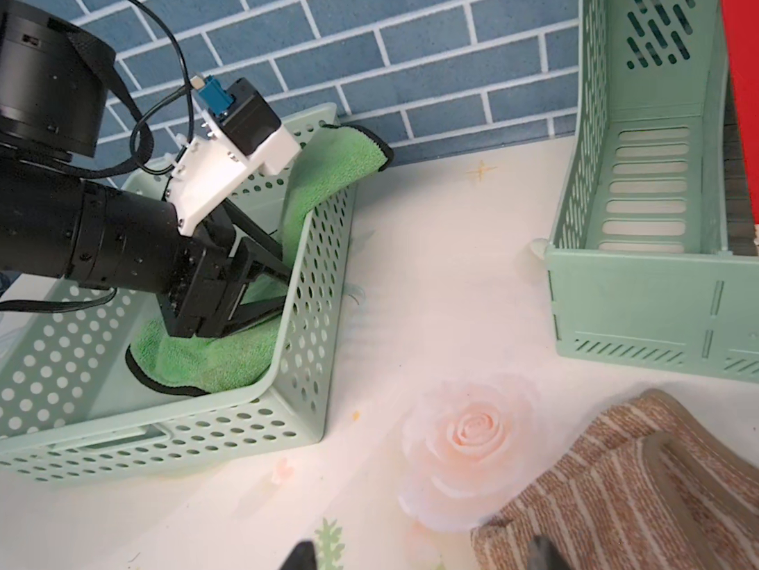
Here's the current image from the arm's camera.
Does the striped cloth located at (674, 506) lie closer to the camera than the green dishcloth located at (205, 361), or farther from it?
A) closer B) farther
A
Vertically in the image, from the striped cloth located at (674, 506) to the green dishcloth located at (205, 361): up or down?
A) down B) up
B
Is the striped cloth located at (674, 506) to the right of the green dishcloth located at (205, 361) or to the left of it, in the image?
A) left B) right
B
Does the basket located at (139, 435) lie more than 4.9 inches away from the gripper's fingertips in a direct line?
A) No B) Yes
B
